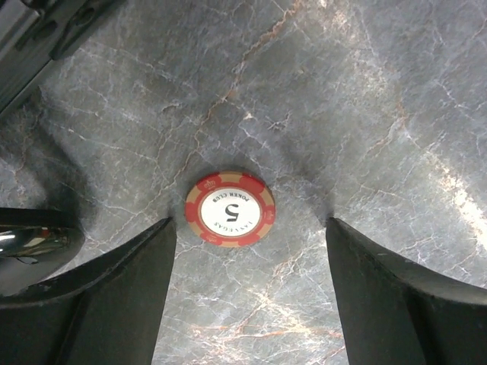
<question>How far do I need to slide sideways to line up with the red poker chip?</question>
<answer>Roughly 0.009 m left for the red poker chip.</answer>
